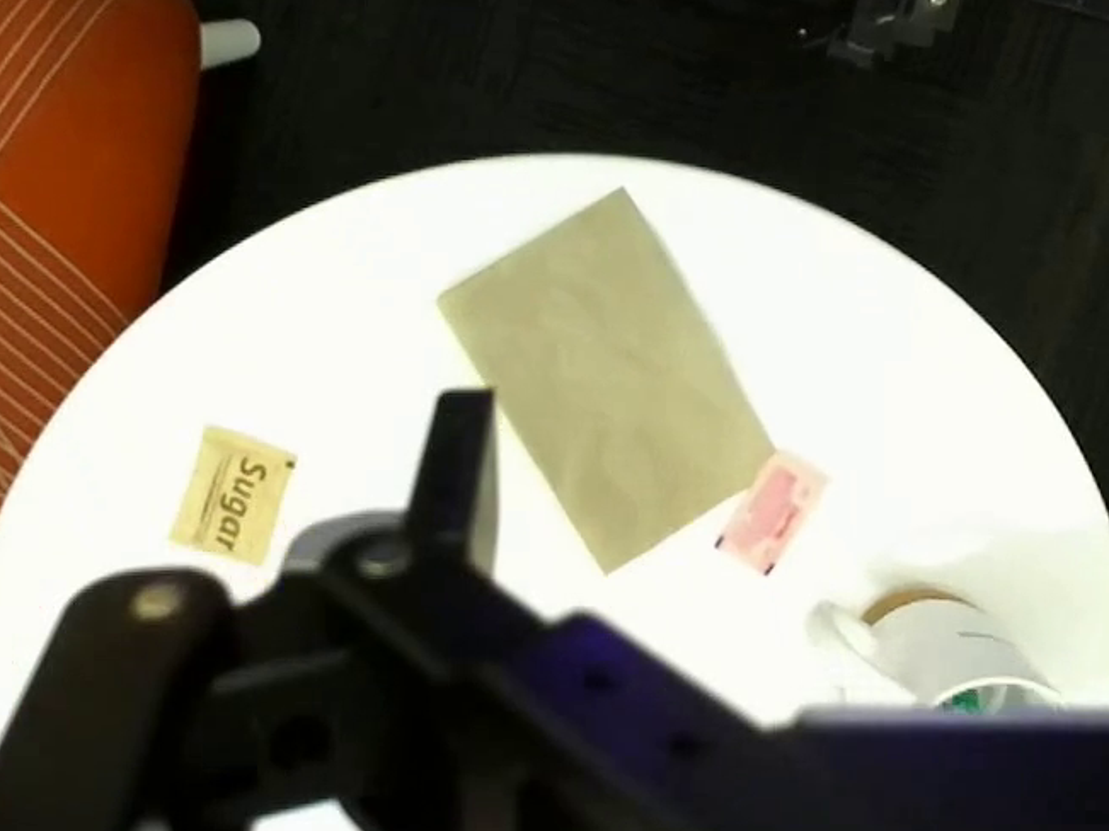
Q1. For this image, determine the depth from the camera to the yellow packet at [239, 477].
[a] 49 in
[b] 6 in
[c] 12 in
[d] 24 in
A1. d

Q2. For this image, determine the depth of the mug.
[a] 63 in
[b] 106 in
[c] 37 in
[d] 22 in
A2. d

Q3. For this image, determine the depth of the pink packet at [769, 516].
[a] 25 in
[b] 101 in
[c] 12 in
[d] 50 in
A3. a

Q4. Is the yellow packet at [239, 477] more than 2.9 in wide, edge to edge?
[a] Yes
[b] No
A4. b

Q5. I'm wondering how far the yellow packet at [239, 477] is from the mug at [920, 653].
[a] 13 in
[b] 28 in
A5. a

